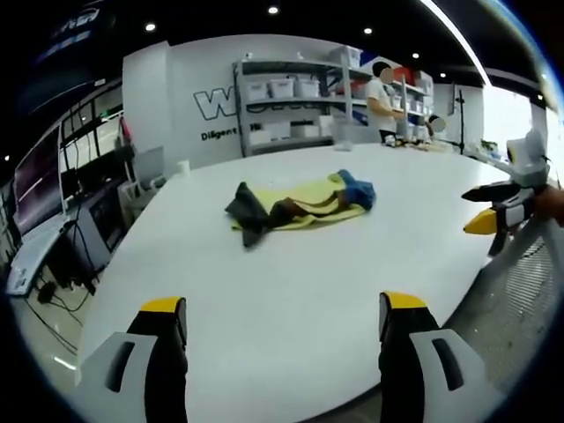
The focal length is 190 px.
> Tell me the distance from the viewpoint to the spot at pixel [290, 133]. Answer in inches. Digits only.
98.9
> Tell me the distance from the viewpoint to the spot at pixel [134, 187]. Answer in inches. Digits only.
67.4
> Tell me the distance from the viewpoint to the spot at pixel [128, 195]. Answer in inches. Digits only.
62.8
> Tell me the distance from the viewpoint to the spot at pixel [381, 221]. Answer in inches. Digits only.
13.7
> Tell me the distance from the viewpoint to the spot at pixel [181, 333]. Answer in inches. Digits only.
2.8
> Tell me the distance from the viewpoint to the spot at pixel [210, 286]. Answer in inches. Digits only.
9.3
